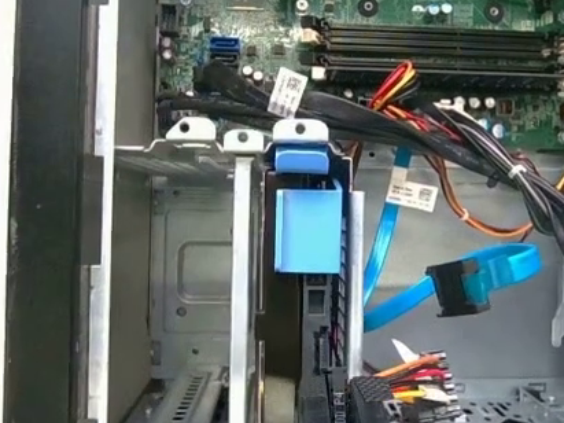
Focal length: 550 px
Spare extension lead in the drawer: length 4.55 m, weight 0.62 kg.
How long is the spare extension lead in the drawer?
The spare extension lead is 4.55 m long.
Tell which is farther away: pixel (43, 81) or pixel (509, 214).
pixel (509, 214)
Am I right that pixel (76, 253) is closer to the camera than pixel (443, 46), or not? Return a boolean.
true
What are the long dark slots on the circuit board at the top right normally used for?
Holding memory modules
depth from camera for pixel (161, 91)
approx. 29.9 centimetres
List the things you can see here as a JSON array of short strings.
["green circuit board", "memory slots", "metal drive bays", "blue plastic latch", "blue cable", "black connector", "black cables", "bundle of coloured wires", "white labels"]
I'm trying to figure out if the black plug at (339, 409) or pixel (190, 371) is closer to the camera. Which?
the black plug at (339, 409)
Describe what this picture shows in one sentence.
It shows the inside of an open desktop computer case, with a green circuit board at the top, metal drive bays with a blue latch in the middle, and loose cables on the right.
